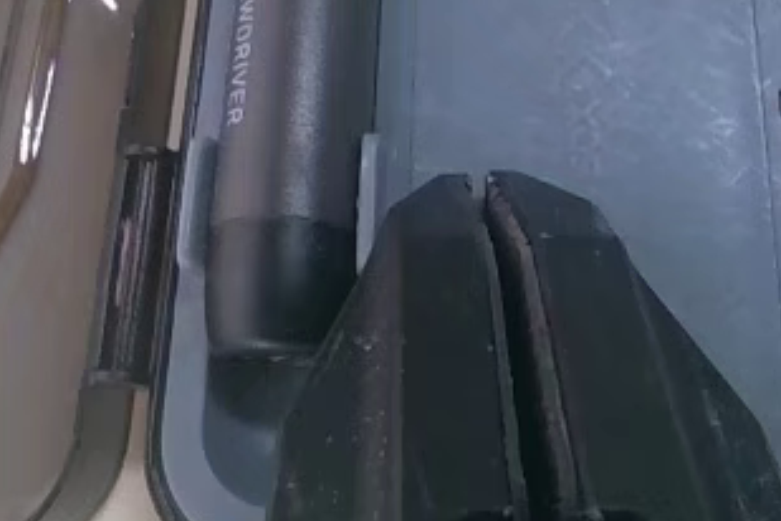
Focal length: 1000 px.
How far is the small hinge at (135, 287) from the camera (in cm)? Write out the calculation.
Actual span ≈ 2.7 cm
Edges: (122, 381), (156, 151)
Span in the image = √((156 - 122)² + (381 - 151)²) = 232 px
Depth = focal length × actual span / span in the image = 1000 × 2.7 / 232 = 11.6 cm
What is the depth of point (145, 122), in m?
0.124
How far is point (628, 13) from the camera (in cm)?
11.1
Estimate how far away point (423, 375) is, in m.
0.064
